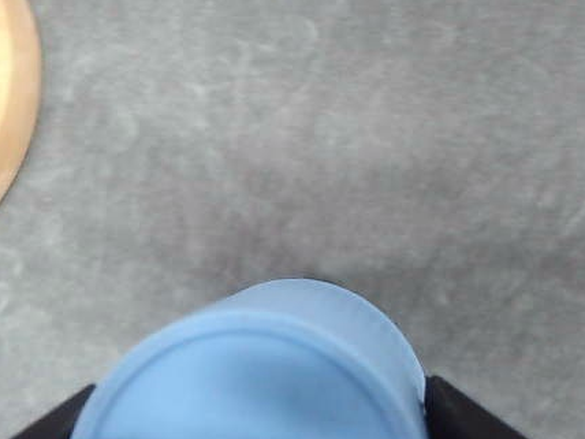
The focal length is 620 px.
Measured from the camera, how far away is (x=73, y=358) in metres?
0.205

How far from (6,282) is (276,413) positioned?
15.6 centimetres

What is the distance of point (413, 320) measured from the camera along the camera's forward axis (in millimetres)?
196

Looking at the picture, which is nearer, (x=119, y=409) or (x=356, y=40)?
(x=119, y=409)

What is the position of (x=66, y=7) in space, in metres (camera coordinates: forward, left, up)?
(0.229, 0.083, 0.078)

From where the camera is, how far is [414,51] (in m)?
0.211

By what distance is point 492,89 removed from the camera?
206 millimetres

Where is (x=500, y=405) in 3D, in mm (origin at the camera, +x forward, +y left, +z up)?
(189, -63, -56)

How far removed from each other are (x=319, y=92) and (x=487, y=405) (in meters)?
0.114

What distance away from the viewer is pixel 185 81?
219 millimetres

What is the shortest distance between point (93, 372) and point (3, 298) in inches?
1.68

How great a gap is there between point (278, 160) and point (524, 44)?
3.43 inches

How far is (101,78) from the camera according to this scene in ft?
0.730

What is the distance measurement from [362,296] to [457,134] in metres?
0.060

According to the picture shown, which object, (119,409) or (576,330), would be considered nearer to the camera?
(119,409)

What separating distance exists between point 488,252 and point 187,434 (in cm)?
13.1

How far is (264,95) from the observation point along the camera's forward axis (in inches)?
8.44

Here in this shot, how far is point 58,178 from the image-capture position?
218 millimetres

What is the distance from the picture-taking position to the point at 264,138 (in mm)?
212

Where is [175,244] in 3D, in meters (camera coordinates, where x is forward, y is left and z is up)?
(0.209, 0.040, -0.008)

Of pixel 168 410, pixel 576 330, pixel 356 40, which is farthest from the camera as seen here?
pixel 356 40

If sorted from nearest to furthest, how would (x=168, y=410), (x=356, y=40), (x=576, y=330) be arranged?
(x=168, y=410), (x=576, y=330), (x=356, y=40)
